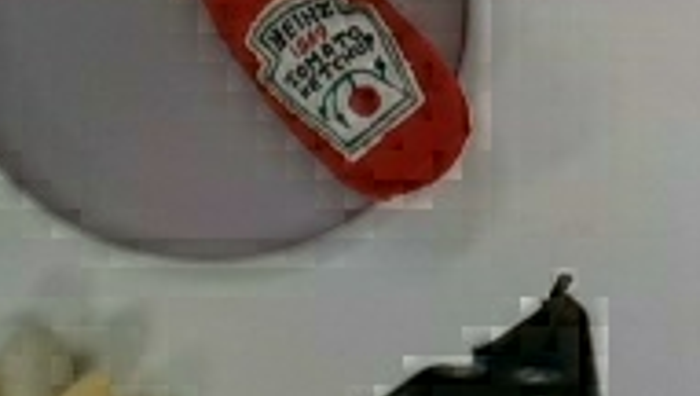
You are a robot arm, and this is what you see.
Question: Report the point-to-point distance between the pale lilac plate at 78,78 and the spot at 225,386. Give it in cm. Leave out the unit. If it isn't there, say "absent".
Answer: 15.6

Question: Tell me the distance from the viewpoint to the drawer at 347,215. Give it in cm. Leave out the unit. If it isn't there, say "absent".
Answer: absent

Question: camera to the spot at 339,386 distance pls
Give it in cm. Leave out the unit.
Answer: 54.2

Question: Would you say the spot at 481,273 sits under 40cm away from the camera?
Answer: No

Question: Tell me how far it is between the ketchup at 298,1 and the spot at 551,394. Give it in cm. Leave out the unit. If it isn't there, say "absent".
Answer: 35.4

